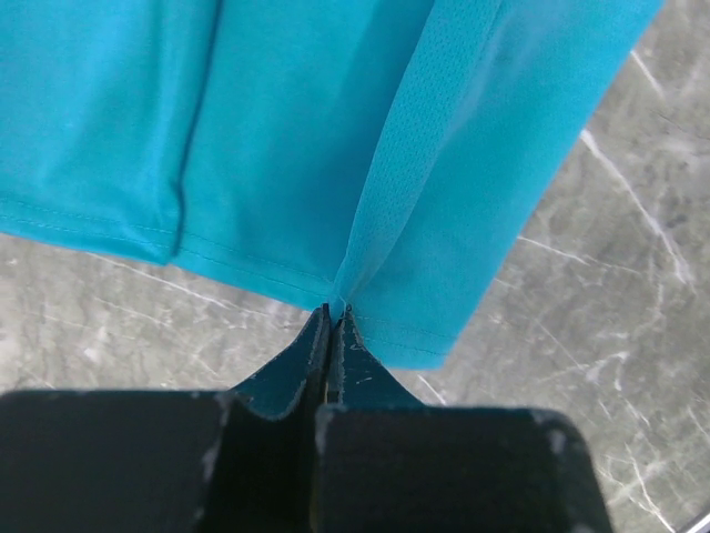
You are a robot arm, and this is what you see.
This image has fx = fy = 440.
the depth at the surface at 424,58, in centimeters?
The depth is 14.4 centimeters.
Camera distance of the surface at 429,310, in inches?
Close to 7.8 inches.
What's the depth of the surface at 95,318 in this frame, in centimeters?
About 21.5 centimeters.
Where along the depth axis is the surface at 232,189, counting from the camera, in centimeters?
The depth is 18.6 centimeters.
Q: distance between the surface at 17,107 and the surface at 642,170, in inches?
Around 10.2 inches.
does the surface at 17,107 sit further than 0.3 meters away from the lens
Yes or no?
no
